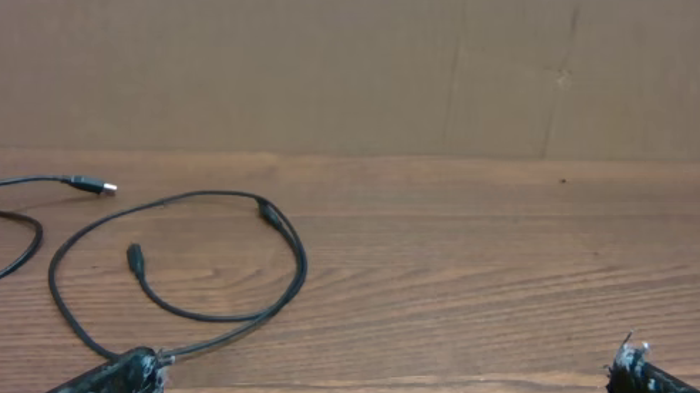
What's the distance from my viewpoint to the point at x=225, y=222?
Answer:
about 46.7 centimetres
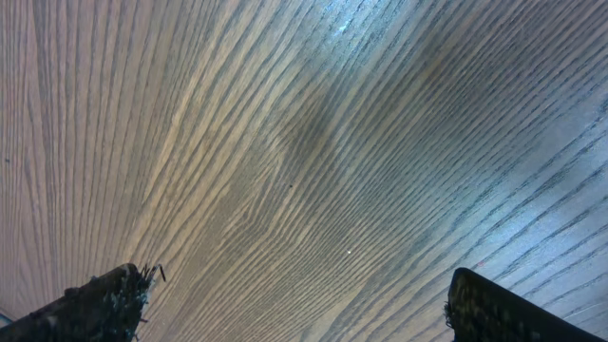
What's the distance from my viewpoint to the point at x=582, y=93?
Answer:
about 12.4 centimetres
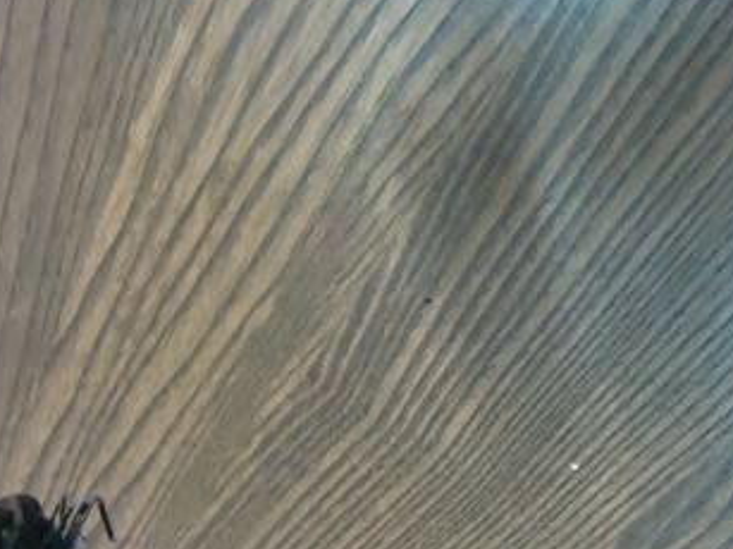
What's the distance from my viewpoint to the point at x=471, y=473?
Answer:
about 20.8 centimetres
